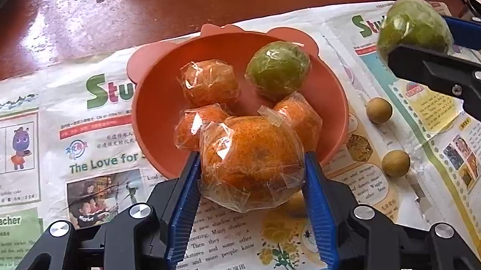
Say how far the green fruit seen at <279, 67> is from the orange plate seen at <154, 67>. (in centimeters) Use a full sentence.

The estimated distance from the orange plate seen at <154, 67> to the green fruit seen at <279, 67> is 9.1cm.

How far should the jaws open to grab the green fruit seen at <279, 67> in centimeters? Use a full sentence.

The real width of the green fruit seen at <279, 67> is roughly 4.3cm.

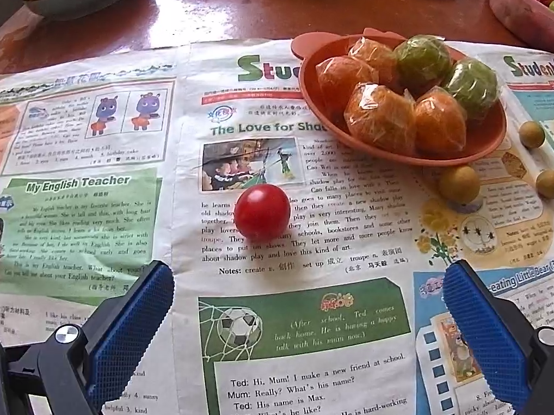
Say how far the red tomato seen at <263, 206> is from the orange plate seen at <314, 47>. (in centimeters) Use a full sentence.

The estimated distance from the orange plate seen at <314, 47> to the red tomato seen at <263, 206> is 13.7cm.

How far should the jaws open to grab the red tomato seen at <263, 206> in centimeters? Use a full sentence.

The real width of the red tomato seen at <263, 206> is roughly 2.8cm.

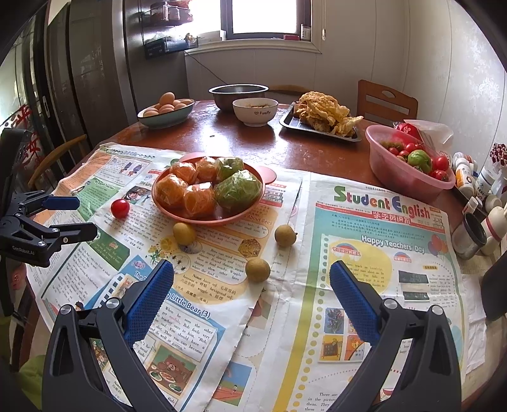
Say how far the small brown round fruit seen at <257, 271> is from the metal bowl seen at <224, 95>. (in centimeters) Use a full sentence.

The estimated distance from the metal bowl seen at <224, 95> to the small brown round fruit seen at <257, 271> is 50.0cm.

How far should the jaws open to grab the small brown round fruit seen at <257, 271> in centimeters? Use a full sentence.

The real width of the small brown round fruit seen at <257, 271> is roughly 2.3cm.

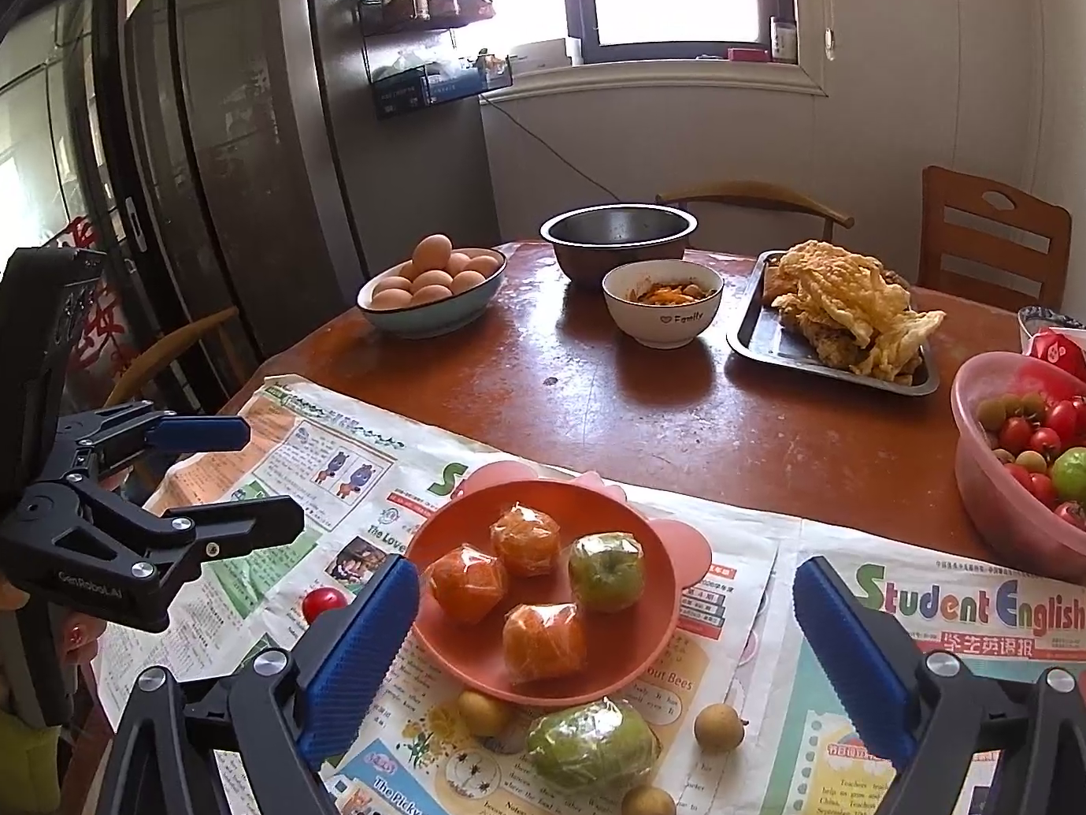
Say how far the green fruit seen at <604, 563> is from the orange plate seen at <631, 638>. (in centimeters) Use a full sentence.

The estimated distance from the orange plate seen at <631, 638> to the green fruit seen at <604, 563> is 4.4cm.

